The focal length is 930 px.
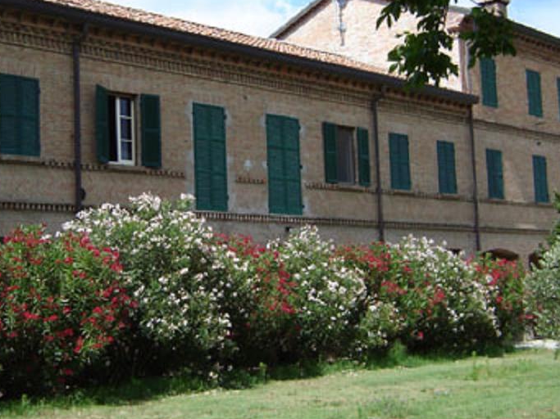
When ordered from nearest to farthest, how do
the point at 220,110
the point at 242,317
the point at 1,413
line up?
the point at 1,413 < the point at 242,317 < the point at 220,110

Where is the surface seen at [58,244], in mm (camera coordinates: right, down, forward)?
(-3089, 488, 12920)

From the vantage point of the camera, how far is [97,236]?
45.2ft

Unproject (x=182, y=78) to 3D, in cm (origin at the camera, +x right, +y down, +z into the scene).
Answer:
(-191, -257, 1816)

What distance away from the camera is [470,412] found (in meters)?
11.1

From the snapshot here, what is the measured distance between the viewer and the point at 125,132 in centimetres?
1720

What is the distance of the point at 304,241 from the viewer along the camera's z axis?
1693 centimetres

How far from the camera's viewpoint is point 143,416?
11270mm

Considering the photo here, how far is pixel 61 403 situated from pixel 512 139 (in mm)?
18330

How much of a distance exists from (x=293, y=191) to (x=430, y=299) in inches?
147

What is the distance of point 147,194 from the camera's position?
15067 mm

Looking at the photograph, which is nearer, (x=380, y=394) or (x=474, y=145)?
(x=380, y=394)

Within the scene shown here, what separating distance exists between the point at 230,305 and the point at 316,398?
262cm

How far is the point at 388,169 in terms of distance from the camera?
2260 cm

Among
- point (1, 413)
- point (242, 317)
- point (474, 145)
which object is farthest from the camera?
point (474, 145)

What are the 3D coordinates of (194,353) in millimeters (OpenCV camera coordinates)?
(-1281, 2165, 14047)

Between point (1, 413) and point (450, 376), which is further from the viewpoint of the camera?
point (450, 376)

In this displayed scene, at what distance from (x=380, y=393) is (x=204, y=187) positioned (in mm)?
6448

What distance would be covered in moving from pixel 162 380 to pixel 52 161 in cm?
442

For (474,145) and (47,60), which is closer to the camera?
(47,60)

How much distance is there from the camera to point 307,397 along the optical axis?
42.3 ft

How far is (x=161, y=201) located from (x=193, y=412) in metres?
5.11

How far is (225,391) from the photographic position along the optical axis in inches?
539
